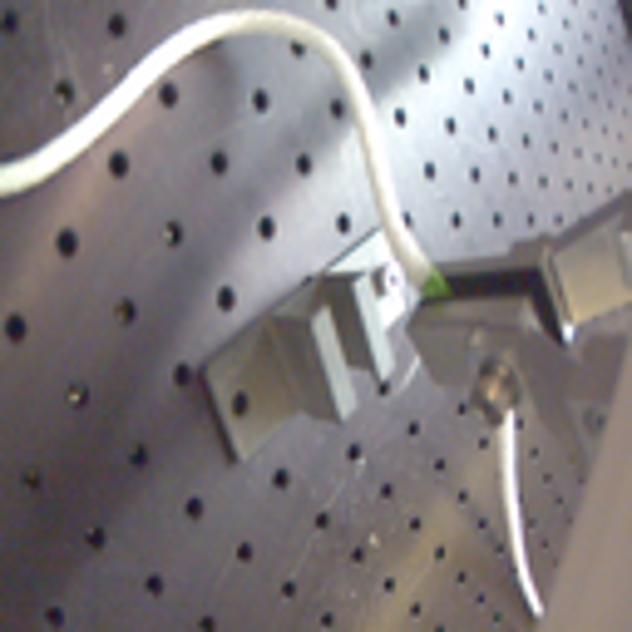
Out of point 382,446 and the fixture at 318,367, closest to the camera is the fixture at 318,367.
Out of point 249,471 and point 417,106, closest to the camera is point 249,471.
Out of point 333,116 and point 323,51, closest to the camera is point 323,51.
